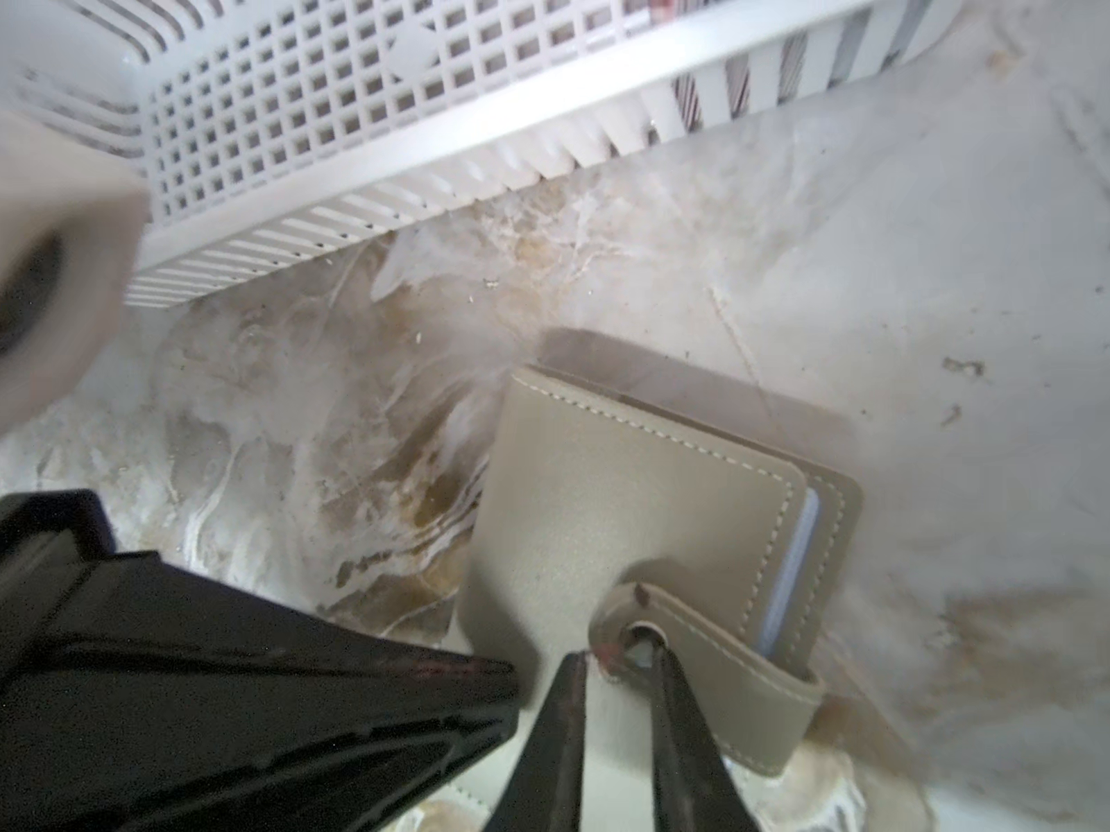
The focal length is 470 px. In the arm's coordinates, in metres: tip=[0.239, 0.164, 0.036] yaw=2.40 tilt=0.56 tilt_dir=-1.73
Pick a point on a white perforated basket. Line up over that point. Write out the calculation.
White perforated basket: pixel (307, 123)
Going straight down, the gripper lands at: (628, 670)
Error right in the image ≈ -0.105 m
Error up in the image ≈ 0.131 m
Image right, in the arm's axes = (cos(yaw), sin(yaw)) = (cos(2.40), sin(2.40)) = (-0.737, 0.675)
Image up, in the arm's axes = (-sin(yaw), cos(yaw)) = (-0.675, -0.737)
Move = error right · image right + error up · image up = -0.105 · (-0.737, 0.675) + 0.131 · (-0.675, -0.737) = (-0.011, -0.167) m
Target = tip + move = (0.239, 0.164) + (-0.011, -0.167) = (0.228, -0.003) m
Length of the move = √((-0.011)² + (-0.167)²) = 0.167 m
Lined up before moving (within 0.02 m)? 0.167 ≥ 0.02, so no
